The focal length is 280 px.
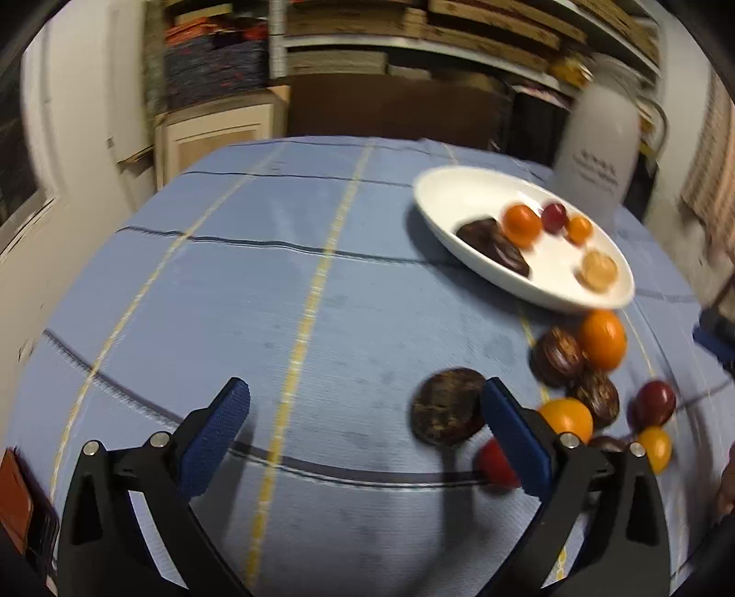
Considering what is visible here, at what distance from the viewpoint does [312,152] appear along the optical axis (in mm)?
432

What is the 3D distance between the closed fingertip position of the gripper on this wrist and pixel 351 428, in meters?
0.031

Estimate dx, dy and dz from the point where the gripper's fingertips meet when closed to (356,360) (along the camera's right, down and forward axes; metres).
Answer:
(-0.004, -0.001, 0.034)

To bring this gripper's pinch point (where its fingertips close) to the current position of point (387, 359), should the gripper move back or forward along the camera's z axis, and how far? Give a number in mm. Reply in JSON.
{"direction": "forward", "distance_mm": 35}

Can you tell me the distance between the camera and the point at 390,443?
13.0 centimetres

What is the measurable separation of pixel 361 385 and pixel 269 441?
0.195ft

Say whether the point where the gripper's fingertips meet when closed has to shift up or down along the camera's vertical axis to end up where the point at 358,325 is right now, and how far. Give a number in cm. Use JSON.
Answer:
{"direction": "up", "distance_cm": 2.0}

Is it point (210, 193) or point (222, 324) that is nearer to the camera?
point (222, 324)

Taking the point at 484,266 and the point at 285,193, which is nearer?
the point at 484,266

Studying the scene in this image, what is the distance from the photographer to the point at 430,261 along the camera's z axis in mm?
232

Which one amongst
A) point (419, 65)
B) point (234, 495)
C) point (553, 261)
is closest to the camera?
point (234, 495)

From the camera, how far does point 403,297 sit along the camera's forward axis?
201 mm

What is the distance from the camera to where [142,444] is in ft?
0.361

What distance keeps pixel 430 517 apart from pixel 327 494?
0.051 metres

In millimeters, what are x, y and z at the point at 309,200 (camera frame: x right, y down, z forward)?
(-60, -115, 300)

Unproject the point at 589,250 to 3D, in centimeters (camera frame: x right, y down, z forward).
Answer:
(21.9, -5.1, 20.5)

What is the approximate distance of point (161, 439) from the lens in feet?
0.198

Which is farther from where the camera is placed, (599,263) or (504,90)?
(504,90)

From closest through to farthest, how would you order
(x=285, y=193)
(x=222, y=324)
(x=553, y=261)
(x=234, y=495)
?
(x=234, y=495) → (x=222, y=324) → (x=553, y=261) → (x=285, y=193)

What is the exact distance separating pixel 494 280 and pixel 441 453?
123mm

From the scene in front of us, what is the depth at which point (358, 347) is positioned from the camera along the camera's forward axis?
17.1 cm

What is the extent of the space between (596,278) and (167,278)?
389mm

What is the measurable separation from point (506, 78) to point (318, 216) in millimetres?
1200

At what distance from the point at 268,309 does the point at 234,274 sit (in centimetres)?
5.1

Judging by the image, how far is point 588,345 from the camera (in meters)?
0.145

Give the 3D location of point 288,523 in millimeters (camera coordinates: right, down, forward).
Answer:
(-34, 102, 98)

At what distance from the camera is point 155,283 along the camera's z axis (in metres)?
0.198
